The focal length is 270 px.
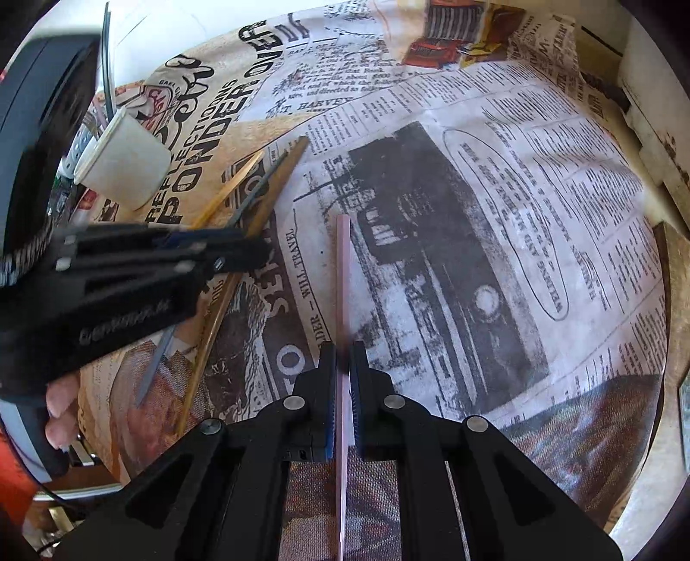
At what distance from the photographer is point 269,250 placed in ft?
0.495

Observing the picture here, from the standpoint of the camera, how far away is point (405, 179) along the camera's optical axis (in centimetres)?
14.2

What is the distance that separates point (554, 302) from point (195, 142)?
0.333m

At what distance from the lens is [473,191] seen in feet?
0.421

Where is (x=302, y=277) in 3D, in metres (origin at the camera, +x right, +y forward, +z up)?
(-0.019, 0.144, 0.004)

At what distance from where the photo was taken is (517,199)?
0.119 meters

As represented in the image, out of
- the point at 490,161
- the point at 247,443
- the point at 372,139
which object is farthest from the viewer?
the point at 372,139

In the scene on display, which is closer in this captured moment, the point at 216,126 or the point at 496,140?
the point at 496,140

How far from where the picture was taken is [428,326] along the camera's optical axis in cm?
12.0

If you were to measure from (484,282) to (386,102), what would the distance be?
0.485 feet

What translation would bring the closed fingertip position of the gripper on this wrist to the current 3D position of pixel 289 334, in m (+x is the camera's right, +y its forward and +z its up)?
(-0.027, 0.010, 0.010)

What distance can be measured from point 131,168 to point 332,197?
0.698 feet

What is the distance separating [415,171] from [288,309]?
0.107 m

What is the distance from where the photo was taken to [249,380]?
14.0 centimetres

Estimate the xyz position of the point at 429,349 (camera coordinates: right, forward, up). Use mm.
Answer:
(43, 118, -30)

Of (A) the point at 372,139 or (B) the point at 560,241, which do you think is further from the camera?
(A) the point at 372,139

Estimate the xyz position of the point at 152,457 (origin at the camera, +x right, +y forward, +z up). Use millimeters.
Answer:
(-156, 149, -145)

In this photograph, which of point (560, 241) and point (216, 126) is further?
point (216, 126)

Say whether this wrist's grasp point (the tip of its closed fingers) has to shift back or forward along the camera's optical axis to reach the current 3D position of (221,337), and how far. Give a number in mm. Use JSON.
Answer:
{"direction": "forward", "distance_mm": 22}

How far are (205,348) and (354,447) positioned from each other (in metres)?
0.109

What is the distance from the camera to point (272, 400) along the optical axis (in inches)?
5.23

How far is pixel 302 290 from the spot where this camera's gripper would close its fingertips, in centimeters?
4.1

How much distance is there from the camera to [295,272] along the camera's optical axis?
14.6cm

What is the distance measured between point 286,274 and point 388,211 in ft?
0.216

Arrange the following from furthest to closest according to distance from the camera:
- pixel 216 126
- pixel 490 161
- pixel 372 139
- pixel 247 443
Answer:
pixel 216 126 > pixel 372 139 > pixel 490 161 > pixel 247 443

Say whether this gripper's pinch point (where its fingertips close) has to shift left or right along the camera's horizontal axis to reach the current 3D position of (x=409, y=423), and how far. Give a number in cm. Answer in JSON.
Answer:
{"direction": "right", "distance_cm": 2.0}

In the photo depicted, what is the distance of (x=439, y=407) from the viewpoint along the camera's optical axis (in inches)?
4.30
